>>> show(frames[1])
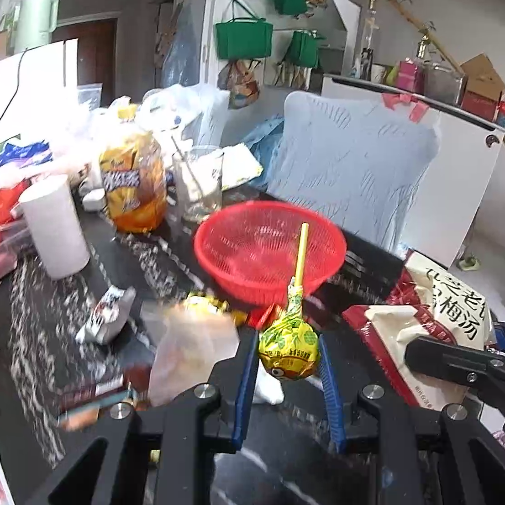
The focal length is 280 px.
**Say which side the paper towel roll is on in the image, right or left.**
Left.

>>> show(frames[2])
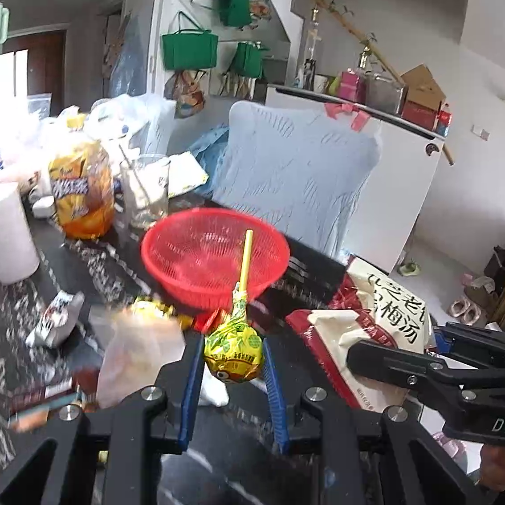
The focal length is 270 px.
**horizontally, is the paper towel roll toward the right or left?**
Left.

